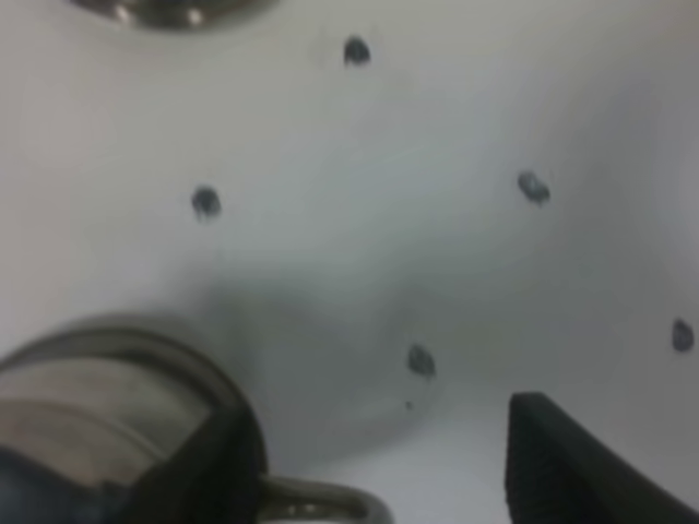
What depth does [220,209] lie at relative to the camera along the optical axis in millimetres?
210

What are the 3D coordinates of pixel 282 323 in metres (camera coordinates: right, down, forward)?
(-0.022, 0.019, 0.209)

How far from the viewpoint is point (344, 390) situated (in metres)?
0.211

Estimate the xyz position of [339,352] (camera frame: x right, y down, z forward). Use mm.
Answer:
(-4, 28, 212)

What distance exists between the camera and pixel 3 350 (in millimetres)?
196

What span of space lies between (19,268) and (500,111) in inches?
6.34

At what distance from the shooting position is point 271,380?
207 mm

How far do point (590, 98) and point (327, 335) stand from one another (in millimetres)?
124

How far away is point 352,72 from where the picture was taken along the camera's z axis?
221 mm

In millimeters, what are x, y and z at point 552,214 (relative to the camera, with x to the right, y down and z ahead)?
(68, -17, 227)

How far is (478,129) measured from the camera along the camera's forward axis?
226mm

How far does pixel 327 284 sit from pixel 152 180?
0.207 feet

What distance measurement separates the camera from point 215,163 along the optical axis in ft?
0.692

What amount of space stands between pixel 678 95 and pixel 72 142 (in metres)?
0.206

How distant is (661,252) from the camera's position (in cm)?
23.3

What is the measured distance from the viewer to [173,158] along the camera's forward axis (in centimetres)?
20.9

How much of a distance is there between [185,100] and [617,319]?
6.30 inches
